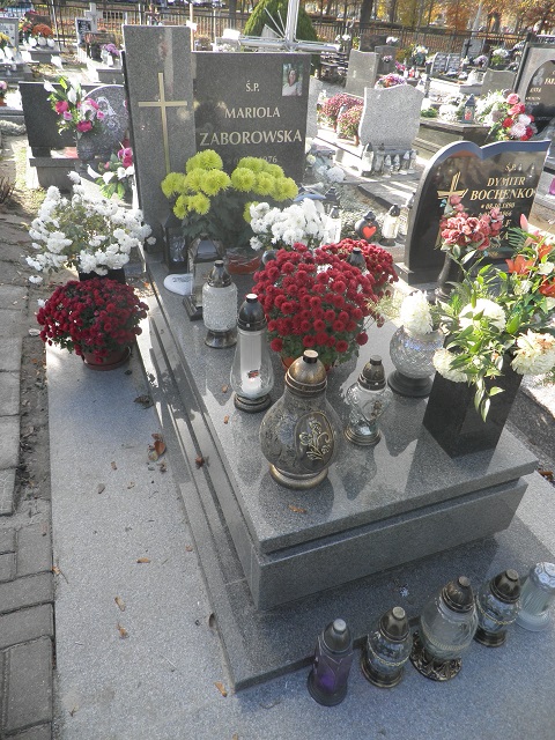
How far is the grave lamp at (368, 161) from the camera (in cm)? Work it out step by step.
Opposite edges: (369, 143), (365, 175)
True span ~ 29.7 cm
Span in pixels = sqrt((369 - 365)**2 + (175 - 143)**2) = 32 px
Focal length ~ 510 px
Depth = focal length * true span / span in pixels = 510 * 29.7 / 32 = 473.3 cm
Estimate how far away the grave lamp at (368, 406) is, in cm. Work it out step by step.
Opposite edges: (378, 356), (354, 445)
True span ~ 25.4 cm
Span in pixels = sqrt((378 - 354)**2 + (445 - 356)**2) = 92 px
Depth = focal length * true span / span in pixels = 510 * 25.4 / 92 = 140.8 cm
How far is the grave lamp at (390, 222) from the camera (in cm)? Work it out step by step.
Opposite edges: (394, 204), (386, 246)
True span ~ 26.9 cm
Span in pixels = sqrt((394 - 386)**2 + (246 - 204)**2) = 43 px
Depth = focal length * true span / span in pixels = 510 * 26.9 / 43 = 319.0 cm
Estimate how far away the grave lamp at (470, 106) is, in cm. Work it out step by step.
Opposite edges: (472, 94), (467, 123)
True span ~ 32.0 cm
Span in pixels = sqrt((472 - 467)**2 + (123 - 94)**2) = 29 px
Depth = focal length * true span / span in pixels = 510 * 32.0 / 29 = 562.8 cm
